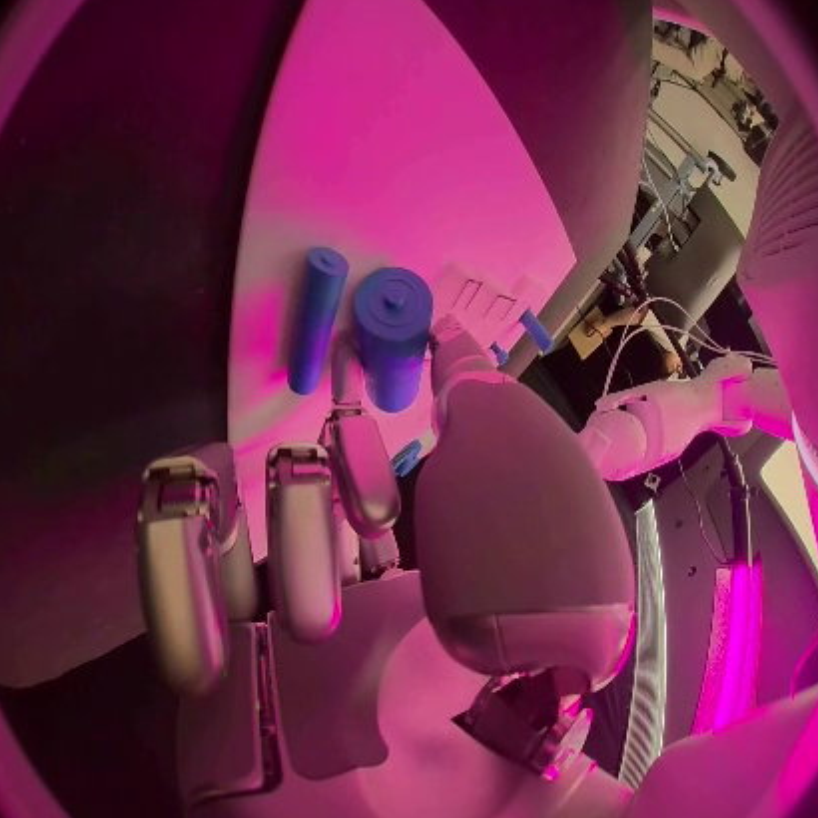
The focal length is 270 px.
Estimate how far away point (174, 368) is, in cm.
7.7
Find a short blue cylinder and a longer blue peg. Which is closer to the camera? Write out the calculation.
Short blue cylinder: pixel (394, 338), depth ~ 11.1 cm
Longer blue peg: pixel (316, 320), depth ~ 8.8 cm
Compare the depths: 8.8 < 11.1
Answer: longer blue peg
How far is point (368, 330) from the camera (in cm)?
11.1
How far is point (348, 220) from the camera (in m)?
0.09
